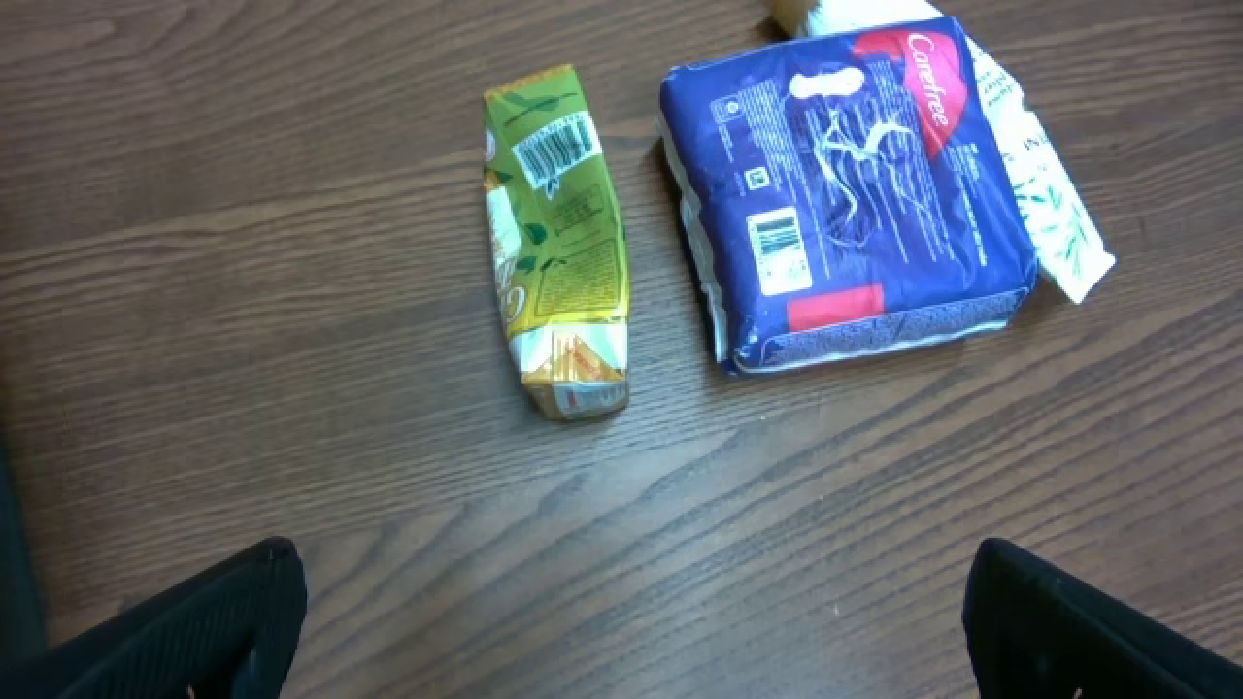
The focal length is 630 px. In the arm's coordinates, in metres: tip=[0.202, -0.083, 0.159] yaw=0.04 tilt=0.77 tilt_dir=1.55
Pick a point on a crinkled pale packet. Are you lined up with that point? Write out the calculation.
Crinkled pale packet: pixel (1076, 261)
Spot straight below the gripper: (594, 559)
Error right in the picture ≈ 0.203 m
Error up in the picture ≈ 0.123 m
Picture right, in the arm's axes = (cos(yaw), sin(yaw)) = (cos(0.04), sin(0.04)) = (0.999, 0.040)
Picture up, in the arm's axes = (-sin(yaw), cos(yaw)) = (-0.040, 0.999)
Move = error right × picture right + error up × picture up = 0.203 × (0.999, 0.040) + 0.123 × (-0.040, 0.999) = (0.198, 0.131) m
Goal = tip + move = (0.202, -0.083) + (0.198, 0.131) = (0.400, 0.048) m
Distance to move = √(0.198² + 0.131²) = 0.237 m
Lined up (within 0.02 m)? 0.237 ≥ 0.02, so no
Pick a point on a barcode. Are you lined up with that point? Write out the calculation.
Barcode: pixel (564, 144)
Spot straight below the gripper: (594, 559)
Error right in the picture ≈ -0.017 m
Error up in the picture ≈ 0.152 m
Picture right, in the arm's axes = (cos(yaw), sin(yaw)) = (cos(0.04), sin(0.04)) = (0.999, 0.040)
Picture up, in the arm's axes = (-sin(yaw), cos(yaw)) = (-0.040, 0.999)
Move = error right × picture right + error up × picture up = -0.017 × (0.999, 0.040) + 0.152 × (-0.040, 0.999) = (-0.023, 0.151) m
Goal = tip + move = (0.202, -0.083) + (-0.023, 0.151) = (0.179, 0.068) m
Distance to move = √((-0.023)² + 0.151²) = 0.153 m
Lined up (within 0.02 m)? 0.153 ≥ 0.02, so no
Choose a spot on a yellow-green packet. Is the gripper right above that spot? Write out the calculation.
Yellow-green packet: pixel (554, 214)
Spot straight below the gripper: (594, 559)
Error right in the picture ≈ -0.021 m
Error up in the picture ≈ 0.130 m
Picture right, in the arm's axes = (cos(yaw), sin(yaw)) = (cos(0.04), sin(0.04)) = (0.999, 0.040)
Picture up, in the arm's axes = (-sin(yaw), cos(yaw)) = (-0.040, 0.999)
Move = error right × picture right + error up × picture up = -0.021 × (0.999, 0.040) + 0.130 × (-0.040, 0.999) = (-0.026, 0.129) m
Goal = tip + move = (0.202, -0.083) + (-0.026, 0.129) = (0.176, 0.046) m
Distance to move = √((-0.026)² + 0.129²) = 0.132 m
Lined up (within 0.02 m)? 0.132 ≥ 0.02, so no
